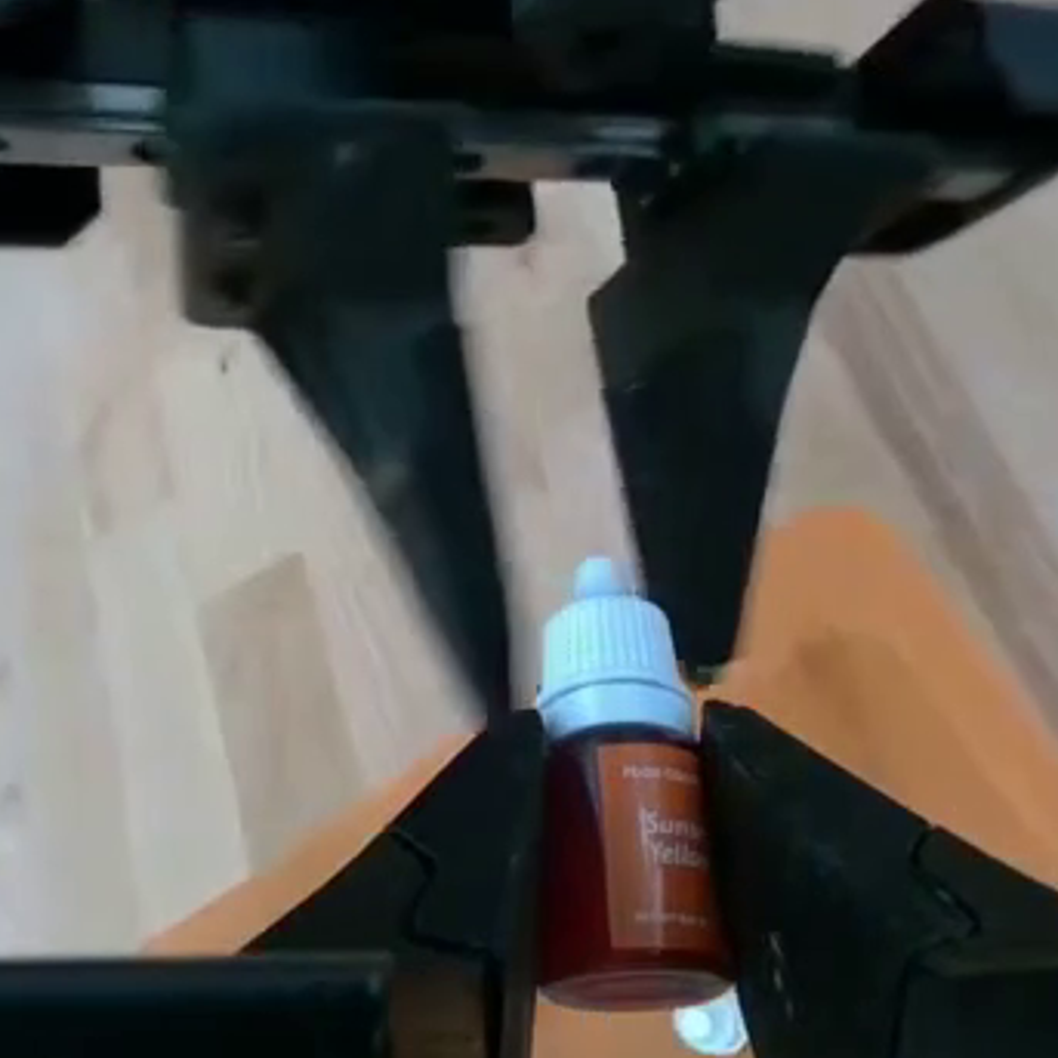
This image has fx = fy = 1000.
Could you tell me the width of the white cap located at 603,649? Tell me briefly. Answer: The white cap located at 603,649 has a width of 1.4 cm.
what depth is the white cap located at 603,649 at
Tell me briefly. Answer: The depth of the white cap located at 603,649 is 10.1 cm.
